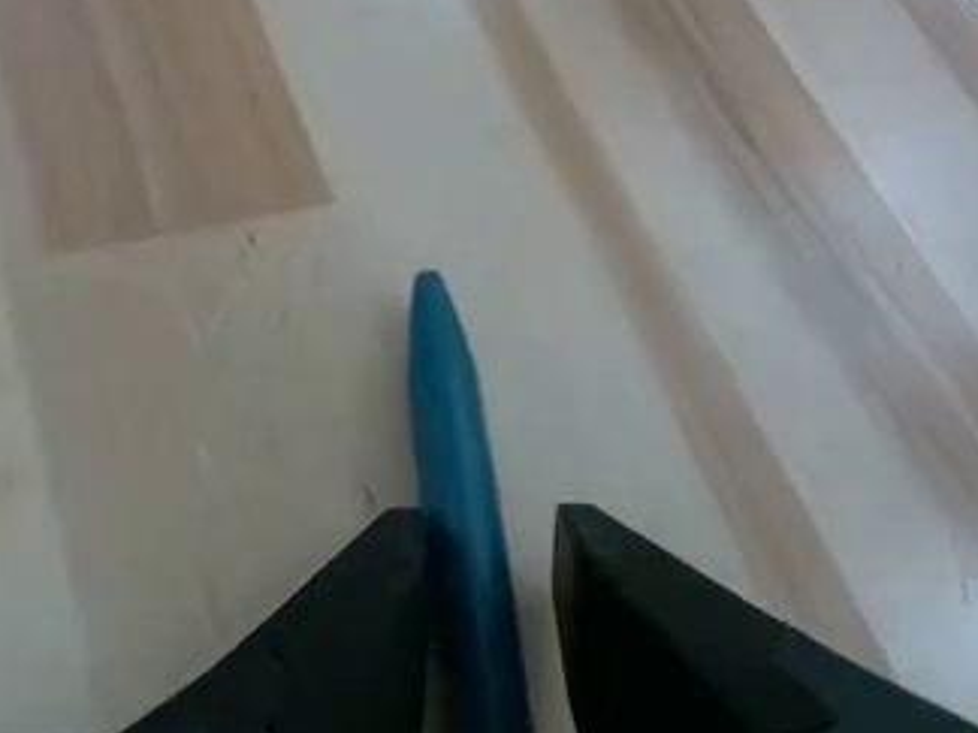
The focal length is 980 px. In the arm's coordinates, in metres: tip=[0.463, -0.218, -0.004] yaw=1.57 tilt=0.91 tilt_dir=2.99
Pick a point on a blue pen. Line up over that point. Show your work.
Blue pen: at (442, 387)
Where the gripper would land: (480, 550)
Gap right in the image ≈ -0.007 m
Gap up in the image ≈ 0.014 m
Image right, in the arm's axes = (cos(yaw), sin(yaw)) = (cos(1.57), sin(1.57)) = (0.001, 1.000)
Image up, in the arm's axes = (-sin(yaw), cos(yaw)) = (-1.000, 0.001)
Move = gap right × image right + gap up × image up = -0.007 × (0.001, 1.000) + 0.014 × (-1.000, 0.001) = (-0.014, -0.007) m
Goal = tip + move = (0.463, -0.218) + (-0.014, -0.007) = (0.449, -0.225) m
Length of the move = √((-0.014)² + (-0.007)²) = 0.016 m
Lined up before the move (within 0.02 m)? 0.016 < 0.02, so yes
